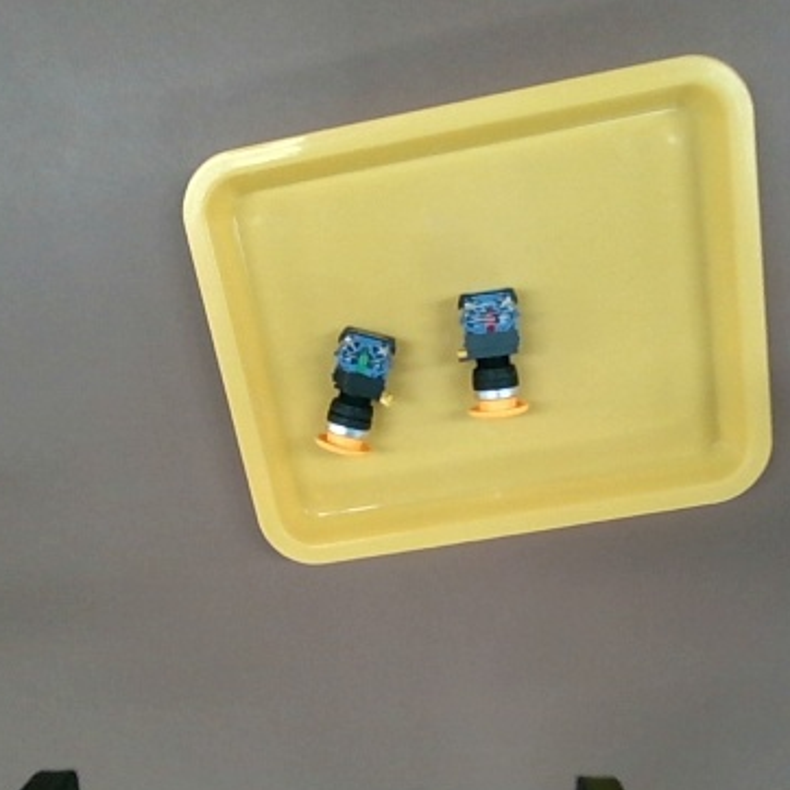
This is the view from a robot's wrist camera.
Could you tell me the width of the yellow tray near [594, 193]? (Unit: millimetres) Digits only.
334
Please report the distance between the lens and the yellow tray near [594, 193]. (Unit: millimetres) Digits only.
514
